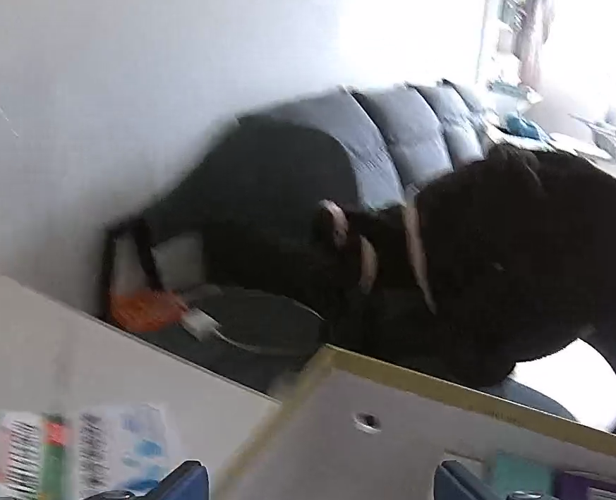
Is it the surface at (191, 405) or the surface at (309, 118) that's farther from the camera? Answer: The surface at (309, 118)
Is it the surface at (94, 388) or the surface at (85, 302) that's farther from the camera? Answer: The surface at (85, 302)
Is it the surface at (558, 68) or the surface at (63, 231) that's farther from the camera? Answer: The surface at (558, 68)
